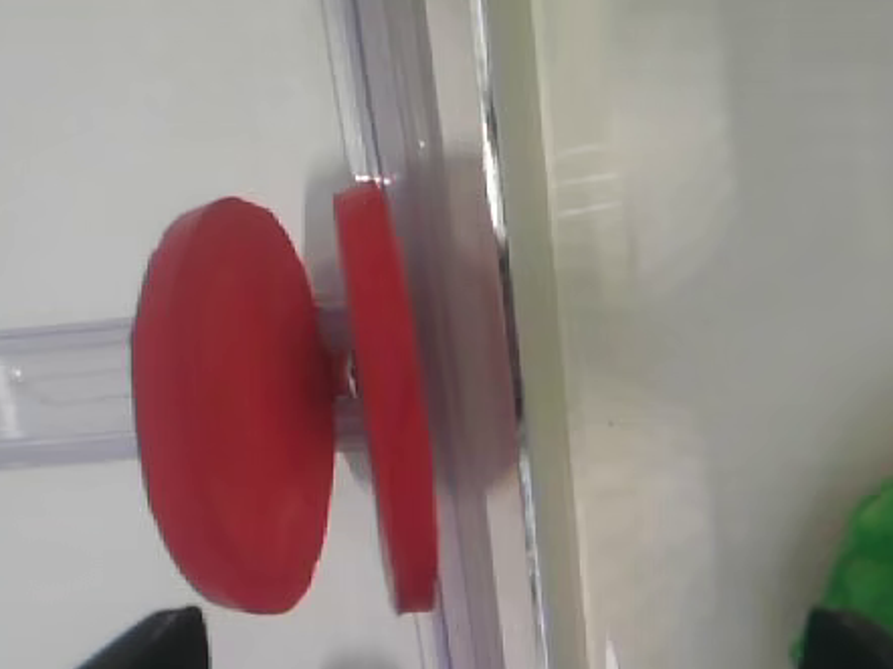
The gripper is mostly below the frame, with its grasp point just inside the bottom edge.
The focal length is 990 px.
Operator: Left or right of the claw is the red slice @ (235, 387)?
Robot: Looks like left.
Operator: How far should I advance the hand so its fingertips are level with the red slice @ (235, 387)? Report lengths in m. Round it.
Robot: 0.07 m ahead.
